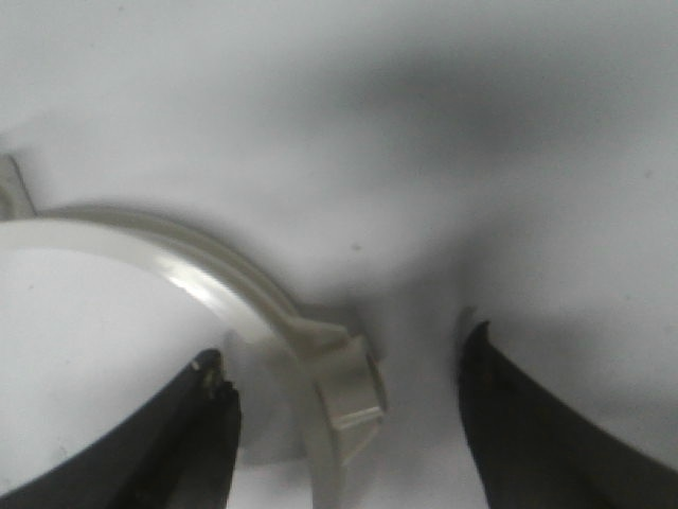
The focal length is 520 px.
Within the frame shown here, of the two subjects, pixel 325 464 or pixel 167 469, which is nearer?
pixel 167 469

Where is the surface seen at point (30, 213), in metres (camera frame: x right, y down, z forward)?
(-0.073, -0.007, 0.126)

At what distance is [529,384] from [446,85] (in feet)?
0.209

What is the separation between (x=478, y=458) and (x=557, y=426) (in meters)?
0.030

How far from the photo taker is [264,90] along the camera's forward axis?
0.118 m

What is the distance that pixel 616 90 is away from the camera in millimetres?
111

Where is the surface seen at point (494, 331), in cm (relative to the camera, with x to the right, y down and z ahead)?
(3.7, 2.1, 12.2)

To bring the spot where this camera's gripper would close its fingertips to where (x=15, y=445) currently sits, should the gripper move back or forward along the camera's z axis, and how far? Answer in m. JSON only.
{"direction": "forward", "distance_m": 0.022}

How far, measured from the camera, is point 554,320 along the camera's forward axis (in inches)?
4.73

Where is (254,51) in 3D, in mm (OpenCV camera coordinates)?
(-18, -42, 117)

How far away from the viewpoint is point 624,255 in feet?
0.382

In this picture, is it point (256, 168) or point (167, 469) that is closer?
point (167, 469)

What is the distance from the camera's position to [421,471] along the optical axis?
12.9cm

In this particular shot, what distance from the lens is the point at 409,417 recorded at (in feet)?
0.417

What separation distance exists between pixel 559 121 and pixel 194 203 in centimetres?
8.4

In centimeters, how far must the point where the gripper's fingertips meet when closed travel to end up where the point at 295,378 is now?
1.2

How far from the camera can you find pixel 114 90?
0.120m

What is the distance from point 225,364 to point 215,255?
0.029 m

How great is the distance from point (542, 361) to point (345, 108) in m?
0.074

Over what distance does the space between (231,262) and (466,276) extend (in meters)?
0.055

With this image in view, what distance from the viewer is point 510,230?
11.8 centimetres

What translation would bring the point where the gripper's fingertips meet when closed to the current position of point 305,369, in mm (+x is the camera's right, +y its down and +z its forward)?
(-10, -4, 0)

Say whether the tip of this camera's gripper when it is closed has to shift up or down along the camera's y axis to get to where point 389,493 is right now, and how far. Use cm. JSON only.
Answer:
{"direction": "down", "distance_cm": 3.1}

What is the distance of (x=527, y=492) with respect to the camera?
80mm

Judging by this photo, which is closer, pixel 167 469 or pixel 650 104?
pixel 167 469
